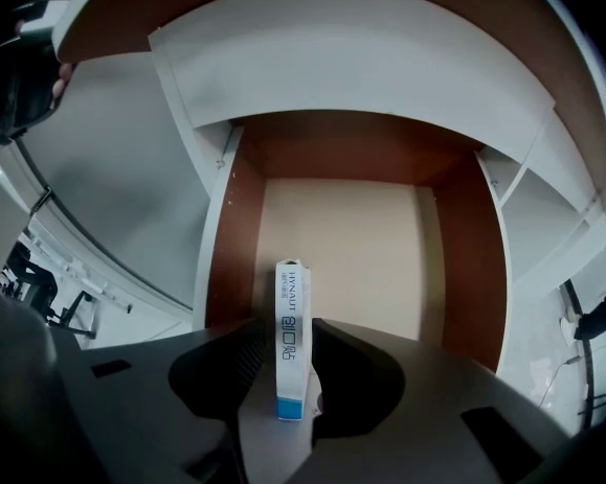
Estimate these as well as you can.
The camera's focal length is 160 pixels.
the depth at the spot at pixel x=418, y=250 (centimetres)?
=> 17.7
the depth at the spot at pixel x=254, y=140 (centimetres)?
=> 15.4
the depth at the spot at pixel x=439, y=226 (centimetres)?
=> 18.1
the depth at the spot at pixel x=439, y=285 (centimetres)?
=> 16.5
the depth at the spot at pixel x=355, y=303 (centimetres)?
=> 17.1
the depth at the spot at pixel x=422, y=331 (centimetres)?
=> 15.7
